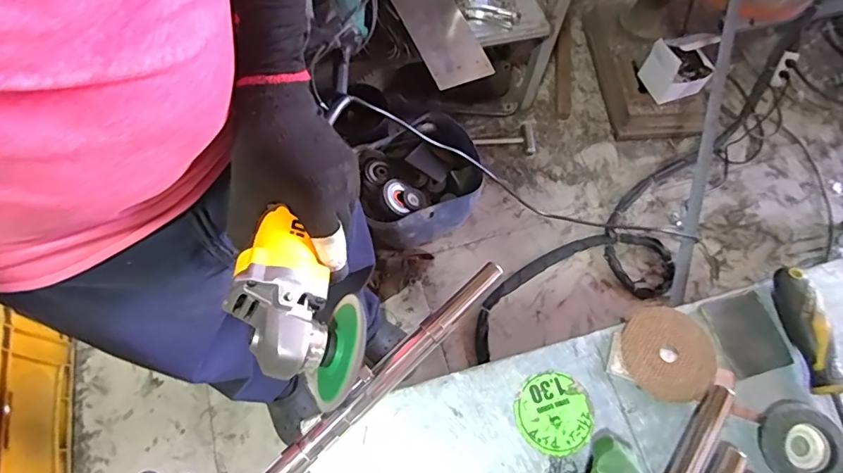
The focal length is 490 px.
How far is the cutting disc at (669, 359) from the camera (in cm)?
43.5
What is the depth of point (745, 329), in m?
0.444
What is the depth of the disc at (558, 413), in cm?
41.4
